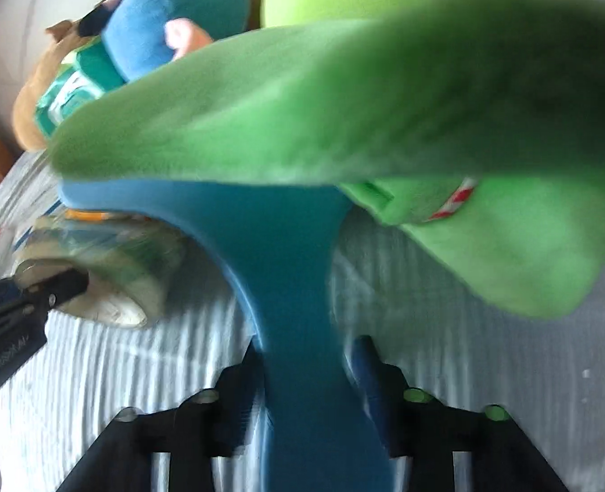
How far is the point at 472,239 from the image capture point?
0.085 m

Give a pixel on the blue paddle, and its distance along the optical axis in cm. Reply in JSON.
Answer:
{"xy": [299, 323], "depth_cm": 11.2}

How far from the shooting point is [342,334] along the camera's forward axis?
0.411ft

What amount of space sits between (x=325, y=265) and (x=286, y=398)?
0.060 m

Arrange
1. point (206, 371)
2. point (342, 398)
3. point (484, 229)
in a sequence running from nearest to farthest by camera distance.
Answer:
1. point (484, 229)
2. point (342, 398)
3. point (206, 371)

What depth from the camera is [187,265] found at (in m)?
0.152

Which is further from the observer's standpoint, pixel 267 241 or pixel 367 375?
pixel 267 241

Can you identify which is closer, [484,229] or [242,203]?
[484,229]

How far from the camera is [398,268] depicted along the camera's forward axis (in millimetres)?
139

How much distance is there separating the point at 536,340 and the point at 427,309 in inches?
2.95

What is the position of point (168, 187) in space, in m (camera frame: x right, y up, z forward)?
(-0.060, 0.027, 0.112)

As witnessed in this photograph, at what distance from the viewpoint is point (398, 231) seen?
0.150 meters

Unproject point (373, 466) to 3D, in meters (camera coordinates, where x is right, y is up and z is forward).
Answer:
(0.030, -0.093, 0.088)

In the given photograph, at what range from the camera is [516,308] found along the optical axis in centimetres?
9.0

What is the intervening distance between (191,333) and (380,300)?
0.099m

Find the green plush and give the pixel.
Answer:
[362, 112]

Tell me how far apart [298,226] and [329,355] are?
58 millimetres

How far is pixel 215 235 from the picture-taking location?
0.373 ft

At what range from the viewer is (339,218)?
136mm
